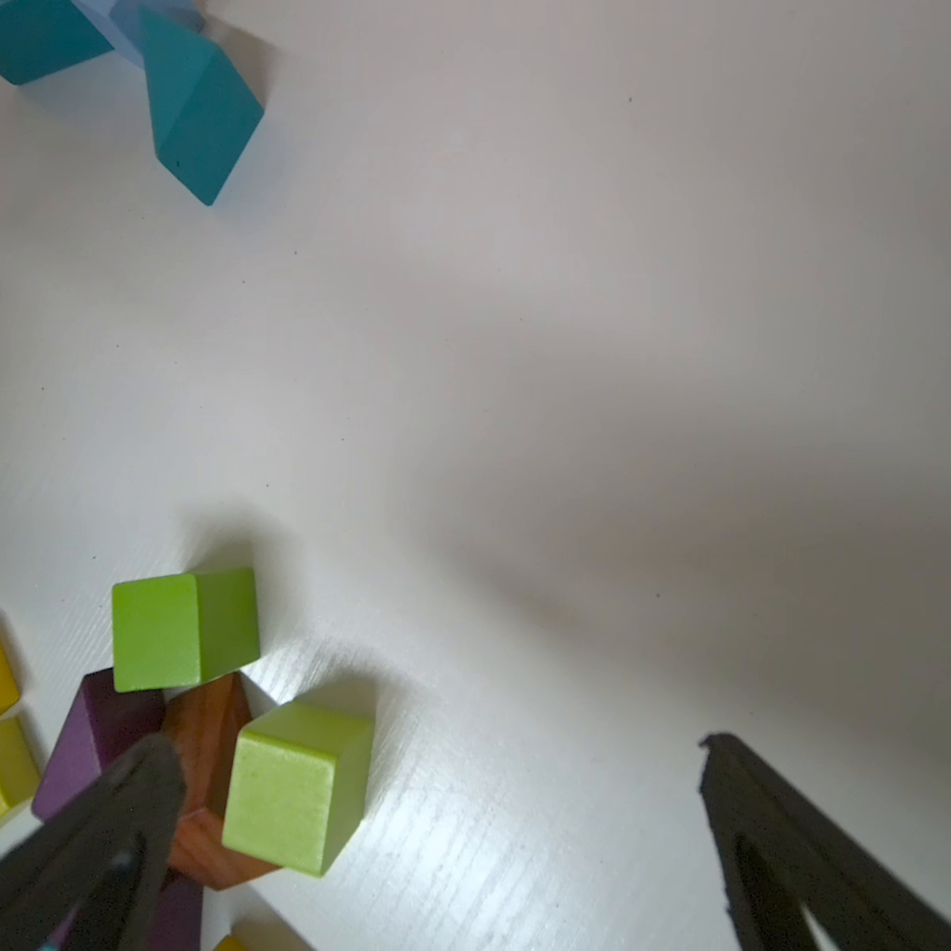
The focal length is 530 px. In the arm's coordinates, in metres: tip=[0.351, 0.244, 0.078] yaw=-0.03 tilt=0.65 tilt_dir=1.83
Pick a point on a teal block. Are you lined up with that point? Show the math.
Teal block: at (204, 107)
Spot straight below the gripper: (473, 684)
Error right in the image ~ -0.090 m
Error up in the image ~ 0.179 m
Image right, in the arm's axes = (cos(yaw), sin(yaw)) = (cos(-0.03), sin(-0.03)) = (1.000, -0.030)
Image up, in the arm's axes = (-sin(yaw), cos(yaw)) = (0.030, 1.000)
Move = error right * image right + error up * image up = -0.090 * (1.000, -0.030) + 0.179 * (0.030, 1.000) = (-0.085, 0.182) m
Target = tip + move = (0.351, 0.244) + (-0.085, 0.182) = (0.266, 0.426) m
Distance to move = sqrt((-0.085)**2 + 0.182**2) = 0.201 m
Lined up (within 0.02 m)? 0.201 >= 0.02, so no
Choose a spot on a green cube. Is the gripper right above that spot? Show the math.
Green cube: at (294, 810)
Spot straight below the gripper: (473, 684)
Error right in the image ~ -0.044 m
Error up in the image ~ -0.026 m
Image right, in the arm's axes = (cos(yaw), sin(yaw)) = (cos(-0.03), sin(-0.03)) = (1.000, -0.030)
Image up, in the arm's axes = (-sin(yaw), cos(yaw)) = (0.030, 1.000)
Move = error right * image right + error up * image up = -0.044 * (1.000, -0.030) + (-0.026) * (0.030, 1.000) = (-0.045, -0.025) m
Target = tip + move = (0.351, 0.244) + (-0.045, -0.025) = (0.306, 0.219) m
Distance to move = sqrt((-0.045)**2 + (-0.025)**2) = 0.051 m
Lined up (within 0.02 m)? 0.051 >= 0.02, so no
